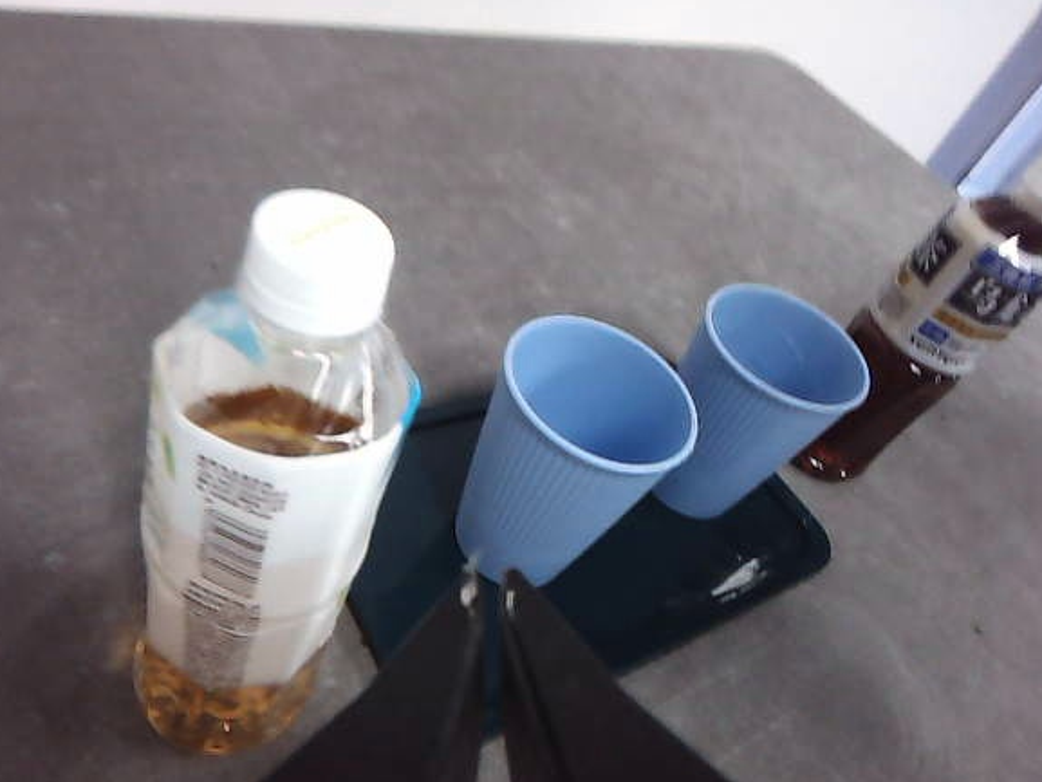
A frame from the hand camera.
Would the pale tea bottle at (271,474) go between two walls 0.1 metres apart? yes
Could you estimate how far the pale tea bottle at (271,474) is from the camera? Close to 18.2 centimetres.
